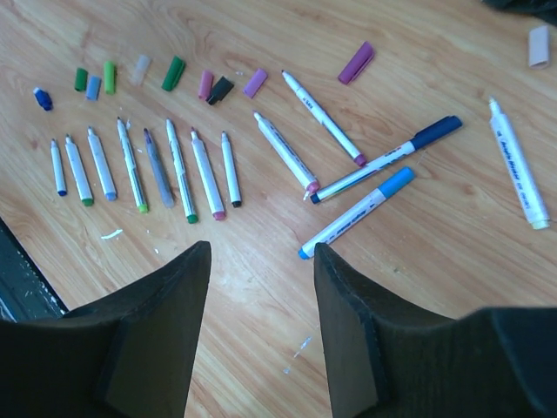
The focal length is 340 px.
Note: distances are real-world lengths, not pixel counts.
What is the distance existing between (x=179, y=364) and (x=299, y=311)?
22.2cm

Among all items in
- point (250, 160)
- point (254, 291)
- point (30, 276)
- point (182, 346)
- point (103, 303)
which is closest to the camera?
point (103, 303)

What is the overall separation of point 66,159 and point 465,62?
1.578ft

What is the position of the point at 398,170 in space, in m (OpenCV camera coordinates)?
(0.108, -0.032, 0.299)

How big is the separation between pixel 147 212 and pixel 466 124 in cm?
33.8

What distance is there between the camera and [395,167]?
0.986 feet

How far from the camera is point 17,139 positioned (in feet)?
1.64

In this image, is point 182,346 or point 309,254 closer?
point 182,346

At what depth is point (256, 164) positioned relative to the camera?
351 millimetres

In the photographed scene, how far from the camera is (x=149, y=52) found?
16.88 inches

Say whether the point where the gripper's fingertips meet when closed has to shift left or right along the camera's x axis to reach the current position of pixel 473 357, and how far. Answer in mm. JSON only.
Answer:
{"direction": "right", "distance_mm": 28}

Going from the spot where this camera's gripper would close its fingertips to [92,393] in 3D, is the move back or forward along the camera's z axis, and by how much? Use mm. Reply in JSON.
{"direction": "back", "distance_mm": 90}

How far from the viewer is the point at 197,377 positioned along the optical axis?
34.0 centimetres

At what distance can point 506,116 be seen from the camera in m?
0.27

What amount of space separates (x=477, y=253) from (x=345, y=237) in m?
0.11

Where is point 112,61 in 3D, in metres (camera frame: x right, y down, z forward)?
(-0.219, -0.195, 0.450)

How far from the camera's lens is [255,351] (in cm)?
32.2

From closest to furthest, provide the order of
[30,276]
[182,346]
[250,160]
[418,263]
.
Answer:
[182,346]
[418,263]
[250,160]
[30,276]

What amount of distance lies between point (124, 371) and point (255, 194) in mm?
285

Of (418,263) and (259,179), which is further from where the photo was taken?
(259,179)

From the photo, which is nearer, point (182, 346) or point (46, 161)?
point (182, 346)

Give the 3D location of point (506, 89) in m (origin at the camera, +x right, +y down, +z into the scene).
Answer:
(0.191, -0.097, 0.278)

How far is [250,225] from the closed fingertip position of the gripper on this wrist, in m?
0.20

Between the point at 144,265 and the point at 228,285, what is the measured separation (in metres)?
0.11

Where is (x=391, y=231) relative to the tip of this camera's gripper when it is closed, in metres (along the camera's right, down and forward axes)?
(0.107, 0.002, 0.146)

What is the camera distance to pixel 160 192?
1.250 ft

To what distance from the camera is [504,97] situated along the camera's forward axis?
27.7 centimetres
